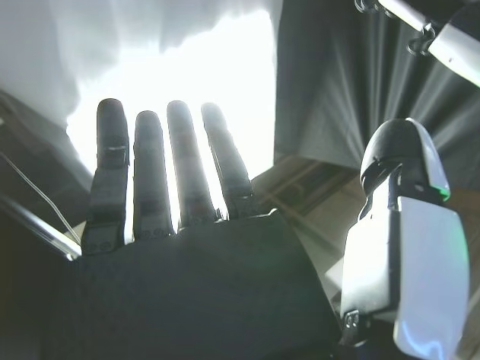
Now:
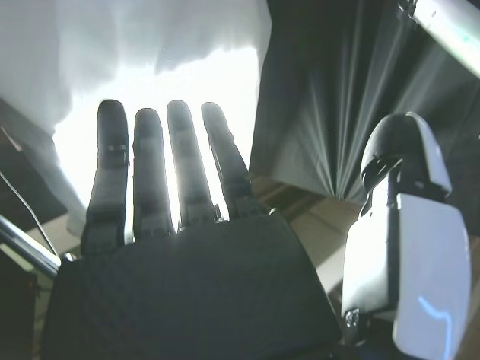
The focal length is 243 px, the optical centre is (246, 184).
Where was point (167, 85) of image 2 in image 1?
[175, 64]
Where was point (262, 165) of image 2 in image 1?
[287, 142]
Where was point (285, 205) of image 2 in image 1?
[317, 184]
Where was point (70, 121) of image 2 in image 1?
[80, 112]
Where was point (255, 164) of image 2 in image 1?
[280, 140]
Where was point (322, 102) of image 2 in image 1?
[349, 65]
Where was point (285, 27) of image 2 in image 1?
out of view
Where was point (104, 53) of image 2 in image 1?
[104, 36]
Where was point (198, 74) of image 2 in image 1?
[206, 49]
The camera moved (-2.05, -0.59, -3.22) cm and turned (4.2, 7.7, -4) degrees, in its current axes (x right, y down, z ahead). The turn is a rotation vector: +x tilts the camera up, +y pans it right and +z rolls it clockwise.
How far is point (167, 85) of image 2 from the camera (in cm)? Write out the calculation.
Match in image 1: (175, 64)
Lens distortion: small
With the camera's turn undone = (175, 64) rotated by (-4.2, -7.7, 4) degrees = (149, 75)
Parallax in x = 149 − 167 = -18 px
Pixels from centre = 149 − 246 = -97 px
Depth = (focal length × move right − pixels from centre × move ahead) ÷ parallax = (243 × (-2.05) − (-97) × (-3.22)) ÷ (-18) = (-498.15 − 312.34) ÷ (-18) = -810.49 ÷ (-18) = 45.0 cm
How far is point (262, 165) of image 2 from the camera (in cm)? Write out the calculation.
Match in image 1: (287, 142)
Lens distortion: small
With the camera's turn undone = (287, 142) rotated by (-4.2, -7.7, 4) degrees = (256, 162)
Parallax in x = 256 − 262 = -6 px, too small to triangulate
Estimated depth ≈ 95.9 cm
